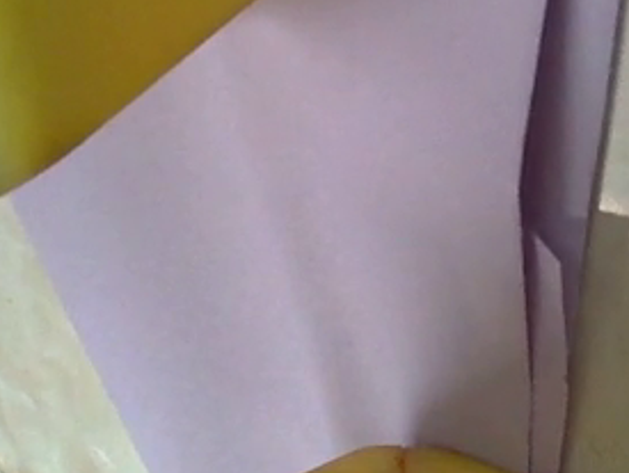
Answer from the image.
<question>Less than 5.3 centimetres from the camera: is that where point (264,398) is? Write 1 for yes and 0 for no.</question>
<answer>0</answer>
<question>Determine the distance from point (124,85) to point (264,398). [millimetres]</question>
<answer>About 59 millimetres</answer>
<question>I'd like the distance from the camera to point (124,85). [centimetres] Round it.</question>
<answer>About 6 centimetres</answer>
